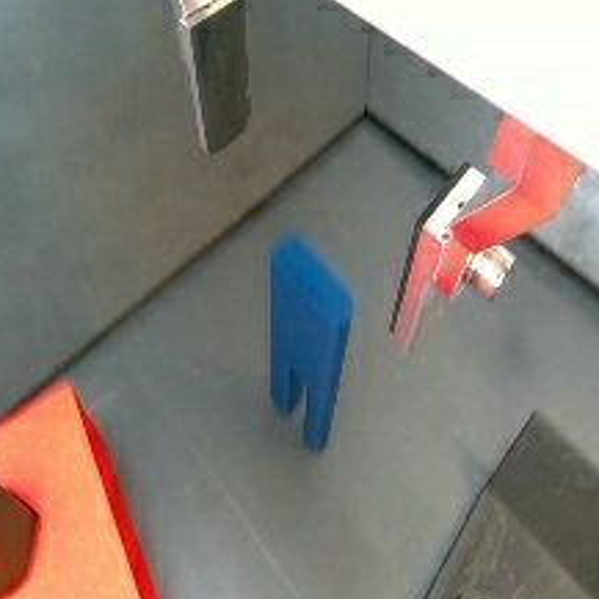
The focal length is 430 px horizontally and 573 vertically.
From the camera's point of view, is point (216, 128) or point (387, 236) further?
point (387, 236)

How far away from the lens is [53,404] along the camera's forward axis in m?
0.198

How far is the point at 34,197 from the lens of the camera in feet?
0.785

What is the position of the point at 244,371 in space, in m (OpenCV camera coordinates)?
(-0.034, 0.033, 0.267)

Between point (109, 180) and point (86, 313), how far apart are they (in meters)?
0.063

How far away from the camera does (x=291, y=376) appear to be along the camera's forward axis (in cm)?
22.5

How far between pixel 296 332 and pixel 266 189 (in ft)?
0.512

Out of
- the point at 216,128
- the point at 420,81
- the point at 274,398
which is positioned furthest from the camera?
the point at 420,81

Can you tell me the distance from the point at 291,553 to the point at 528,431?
0.430 feet

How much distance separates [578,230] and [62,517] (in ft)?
1.106

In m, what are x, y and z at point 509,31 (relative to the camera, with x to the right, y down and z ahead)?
(0.031, -0.030, 0.064)

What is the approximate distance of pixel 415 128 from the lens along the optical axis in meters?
0.358

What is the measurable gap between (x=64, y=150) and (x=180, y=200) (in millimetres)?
72

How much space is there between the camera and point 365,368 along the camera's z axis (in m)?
0.273

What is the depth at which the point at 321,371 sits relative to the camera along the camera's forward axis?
0.189 m

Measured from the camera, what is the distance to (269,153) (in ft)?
1.066

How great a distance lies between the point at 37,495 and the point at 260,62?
25.3 centimetres

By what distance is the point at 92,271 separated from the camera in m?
0.259

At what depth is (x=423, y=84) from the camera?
0.356m

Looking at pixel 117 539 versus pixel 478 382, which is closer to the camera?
pixel 117 539

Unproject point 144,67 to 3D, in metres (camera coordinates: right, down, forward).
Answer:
(-0.099, -0.111, 0.270)

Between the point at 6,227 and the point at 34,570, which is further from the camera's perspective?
the point at 6,227

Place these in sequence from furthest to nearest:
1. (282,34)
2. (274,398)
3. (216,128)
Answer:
(282,34) > (274,398) > (216,128)
